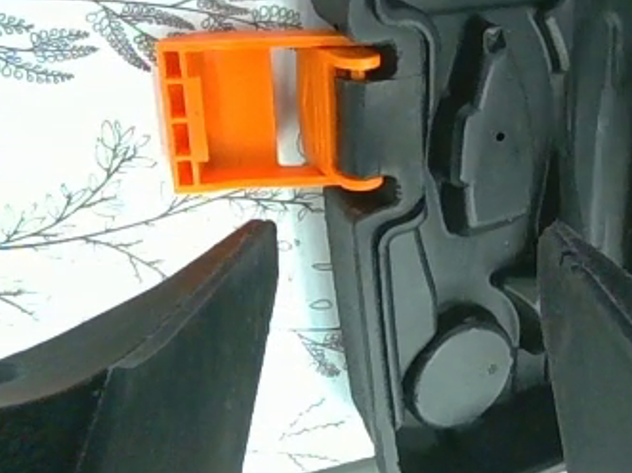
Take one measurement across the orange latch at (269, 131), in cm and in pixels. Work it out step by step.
True size ≈ 3.7 cm
Edge pixels: (267, 33), (271, 186)
Size in the image = √((271 − 267)² + (186 − 33)²) = 153 px
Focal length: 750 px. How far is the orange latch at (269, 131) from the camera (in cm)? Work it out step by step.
Depth = focal length × true size / size in the image = 750 × 3.7 / 153 = 18.1 cm
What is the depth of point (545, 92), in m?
0.215
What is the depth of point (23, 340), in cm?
17.2
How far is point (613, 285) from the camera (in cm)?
10.9
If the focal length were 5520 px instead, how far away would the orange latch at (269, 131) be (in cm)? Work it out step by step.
Depth = focal length × true size / size in the image = 5520 × 3.7 / 153 = 133.5 cm
